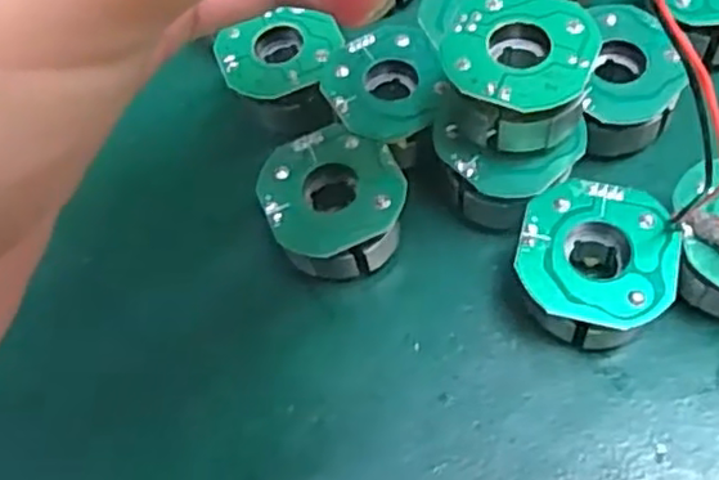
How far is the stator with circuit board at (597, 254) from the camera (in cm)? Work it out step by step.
Opposite edges: (597, 181), (597, 350)
Physical span ≈ 3.5 cm
Span in pixels = 350 − 181 = 169 px
Focal length ≈ 770 px
Depth = focal length × physical span ÷ span in pixels = 770 × 3.5 ÷ 169 = 15.9 cm
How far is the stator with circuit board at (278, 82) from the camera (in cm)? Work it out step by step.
Opposite edges: (212, 41), (345, 41)
Physical span ≈ 3.4 cm
Span in pixels = 345 − 212 = 133 px
Depth = focal length × physical span ÷ span in pixels = 770 × 3.4 ÷ 133 = 19.7 cm
